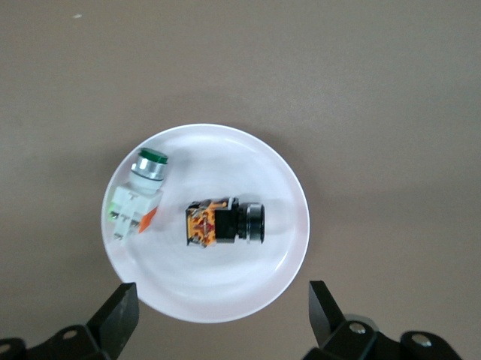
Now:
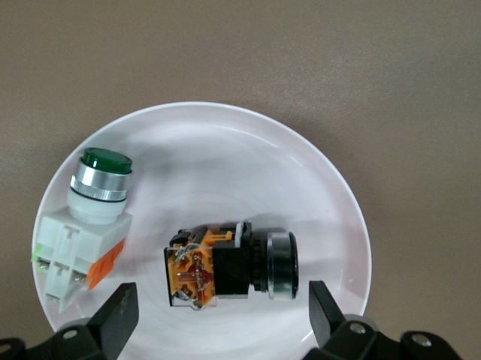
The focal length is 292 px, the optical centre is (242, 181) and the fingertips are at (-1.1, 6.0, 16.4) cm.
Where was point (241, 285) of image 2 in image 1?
[231, 233]
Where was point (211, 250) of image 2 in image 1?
[214, 211]
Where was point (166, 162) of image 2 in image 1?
[187, 158]
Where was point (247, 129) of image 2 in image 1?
[239, 141]
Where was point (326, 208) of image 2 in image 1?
[285, 192]
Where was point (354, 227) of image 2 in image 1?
[300, 204]
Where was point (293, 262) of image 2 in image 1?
[261, 221]
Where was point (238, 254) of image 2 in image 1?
[230, 214]
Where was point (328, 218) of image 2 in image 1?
[285, 197]
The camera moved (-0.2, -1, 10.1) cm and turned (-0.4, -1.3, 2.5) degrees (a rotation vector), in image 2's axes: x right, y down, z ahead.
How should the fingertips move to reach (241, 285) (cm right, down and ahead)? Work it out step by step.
Match in image 1: (231, 233)
Lens distortion: small
With the camera's turn undone = (231, 233) rotated by (0.4, 1.3, -2.5) degrees = (240, 231)
Parallax in y = 231 - 285 = -54 px
Pixels from centre = 231 - 181 = 50 px
Depth = (focal length * move down - pixels from centre * move ahead) / parallax = (292 * (-1) - 50 * 10.1) / (-54) = (-292 - 505) / (-54) = -797 / (-54) = 14.8 cm
Right of the camera = (x - centre x) * depth / focal length = (241 - 242) * 14.8 / 292 = -0.1 cm
Down from the camera = (y - centre y) * depth / focal length = (285 - 181) * 14.8 / 292 = 5.3 cm
From the fingertips = (right, down, depth) - fingertips = (-0.1, 5.3, 14.8) - (-1.1, 6.0, 16.4) = (1.0, -0.7, -1.6) cm
Would closing now pinch that exact spot? yes
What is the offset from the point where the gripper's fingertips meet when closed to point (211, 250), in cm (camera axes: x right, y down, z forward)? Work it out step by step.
Match in image 1: (214, 211)
Lens distortion: small
With the camera's turn undone = (214, 211) rotated by (0.4, 1.3, -2.5) degrees = (222, 210)
Parallax in y = 210 - 250 = -40 px
Pixels from centre = 210 - 181 = 29 px
Depth = (focal length * move down - pixels from centre * move ahead) / parallax = (292 * (-1) - 29 * 10.1) / (-40) = (-292 - 292.9) / (-40) = -584.9 / (-40) = 14.6 cm
Right of the camera = (x - centre x) * depth / focal length = (211 - 242) * 14.6 / 292 = -1.5 cm
Down from the camera = (y - centre y) * depth / focal length = (250 - 181) * 14.6 / 292 = 3.4 cm
From the fingertips = (right, down, depth) - fingertips = (-1.5, 3.4, 14.6) - (-1.1, 6.0, 16.4) = (-0.4, -2.6, -1.8) cm
Would closing now pinch that exact spot? no
